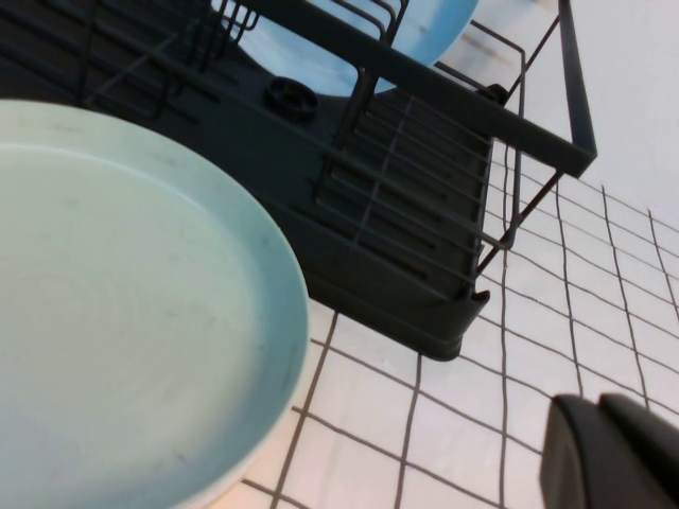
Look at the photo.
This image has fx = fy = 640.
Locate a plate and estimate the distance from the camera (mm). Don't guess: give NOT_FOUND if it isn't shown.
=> <126, 319>, 240 mm
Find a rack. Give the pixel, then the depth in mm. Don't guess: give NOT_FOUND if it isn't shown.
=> <394, 213>, 382 mm
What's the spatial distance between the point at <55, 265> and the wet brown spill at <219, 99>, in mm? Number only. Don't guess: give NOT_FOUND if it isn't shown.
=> NOT_FOUND
